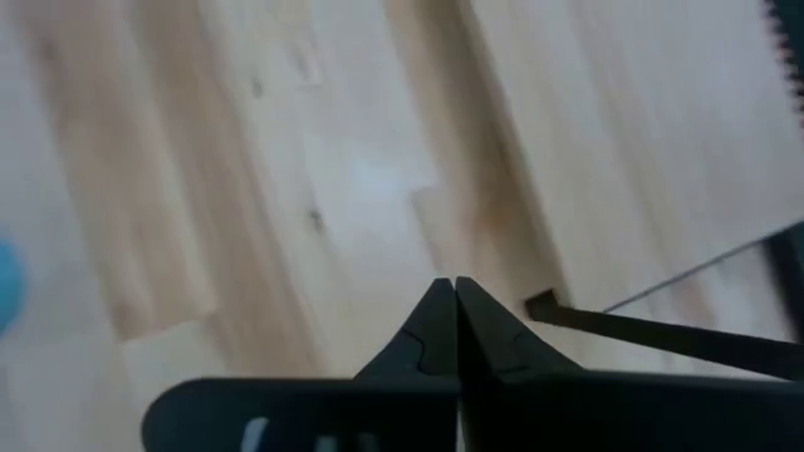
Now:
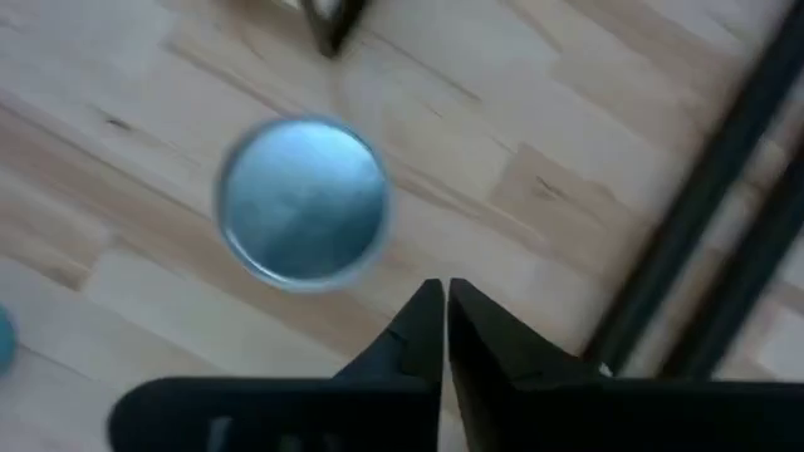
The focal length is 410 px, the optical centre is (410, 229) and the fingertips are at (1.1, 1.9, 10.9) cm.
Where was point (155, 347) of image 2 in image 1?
out of view
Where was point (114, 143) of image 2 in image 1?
[299, 237]
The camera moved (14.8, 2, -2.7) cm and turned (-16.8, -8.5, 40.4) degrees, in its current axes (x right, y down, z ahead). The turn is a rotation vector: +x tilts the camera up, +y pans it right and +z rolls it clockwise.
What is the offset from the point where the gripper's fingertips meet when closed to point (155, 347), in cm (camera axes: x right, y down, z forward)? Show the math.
Match in image 1: out of view, so can't triangulate
Depth by eye ≈ 25.1 cm
Right of the camera ≈ -15.9 cm
Down from the camera ≈ 7.3 cm
From the fingertips = (right, down, depth) − fingertips = (-15.9, 7.3, 25.1) − (1.1, 1.9, 10.9) = (-17.0, 5.4, 14.2) cm
Between the fingers? no
